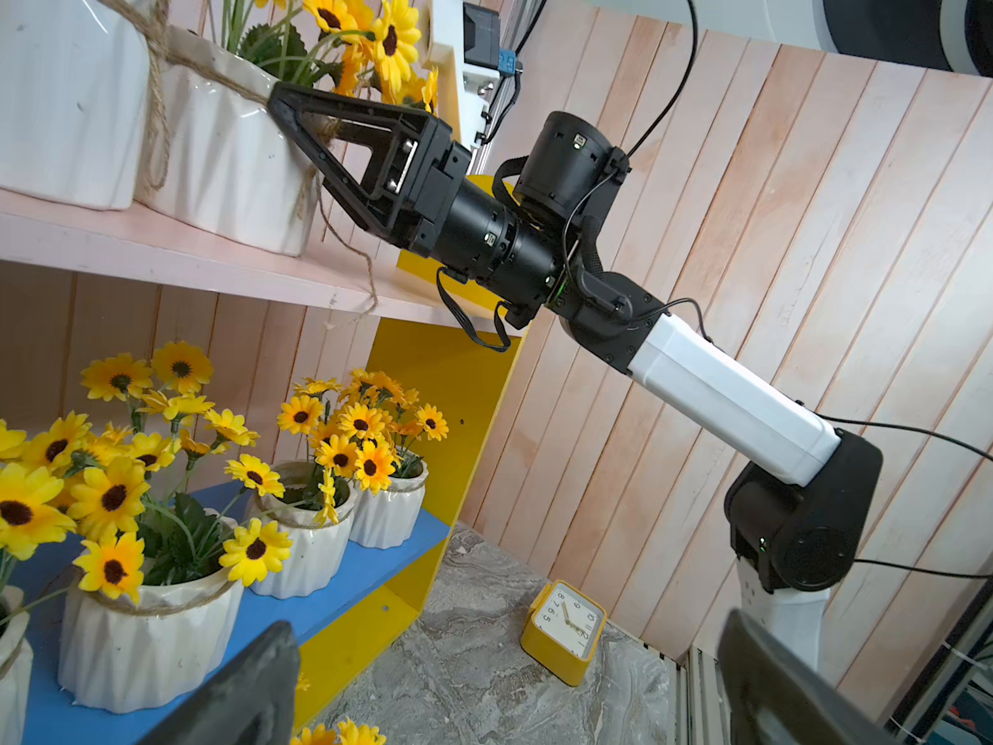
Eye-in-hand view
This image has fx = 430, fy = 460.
Using a camera-centered coordinate system with x forward, y right, z down, where is the yellow clock, in inches?
=> (24.9, 3.2, 12.9)
